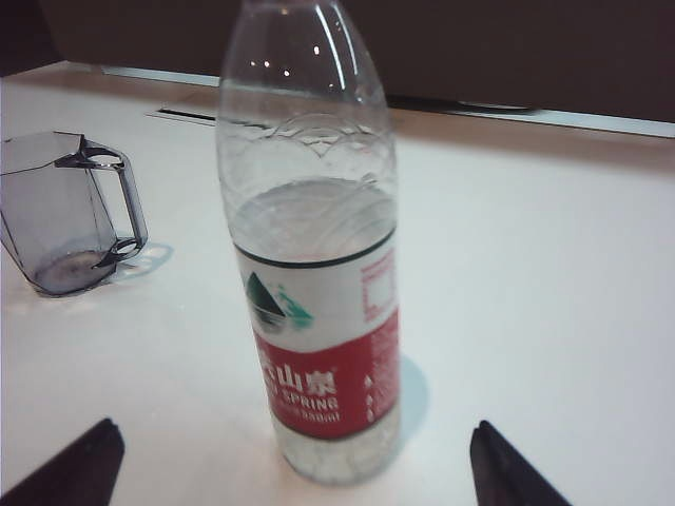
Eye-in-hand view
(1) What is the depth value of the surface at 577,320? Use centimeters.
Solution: About 31.0 centimeters from the camera.
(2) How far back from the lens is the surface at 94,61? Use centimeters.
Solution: Looks like 98.5 centimeters.
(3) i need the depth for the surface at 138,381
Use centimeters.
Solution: Approximately 29.1 centimeters.
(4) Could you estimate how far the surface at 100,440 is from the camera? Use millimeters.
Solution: Looks like 91 millimeters.
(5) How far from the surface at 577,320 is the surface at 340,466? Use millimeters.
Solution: It's about 185 millimeters.
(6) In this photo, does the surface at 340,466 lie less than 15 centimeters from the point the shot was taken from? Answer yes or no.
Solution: No.
